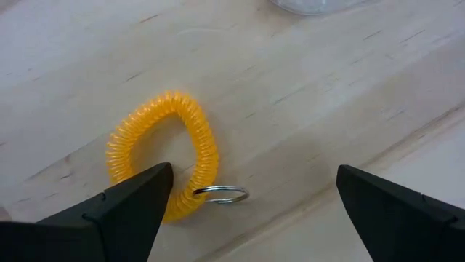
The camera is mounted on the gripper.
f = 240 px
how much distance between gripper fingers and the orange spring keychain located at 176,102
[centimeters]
Approx. 4.8 centimeters
